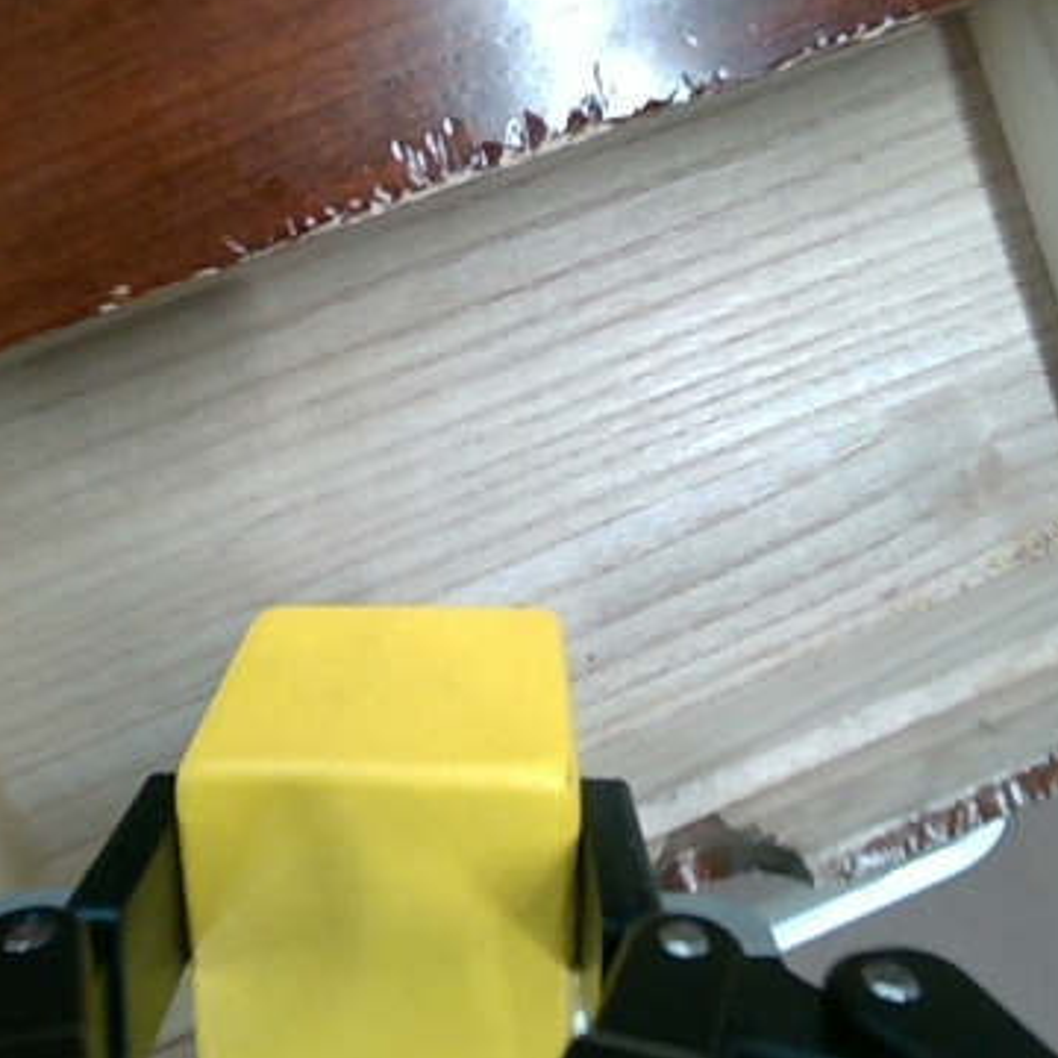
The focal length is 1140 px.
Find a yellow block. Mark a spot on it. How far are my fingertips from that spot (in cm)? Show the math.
Where the fingertips would meet: pixel (393, 841), depth ≈ 16.4 cm
Yellow block: pixel (380, 774), depth ≈ 13.6 cm
Forward = object depth − fingertip depth = 13.6 − 16.4 = -2.8 cm
Right of the fingertips ≈ 0.0 cm
Down from the fingertips ≈ -1.8 cm
Distance = √(forward² + right² + down²) = √((-2.8)² + 0.0² + (-1.8)²) = 3.3 cm
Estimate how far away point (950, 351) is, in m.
0.30
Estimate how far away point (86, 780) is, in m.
0.28
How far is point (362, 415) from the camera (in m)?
0.29
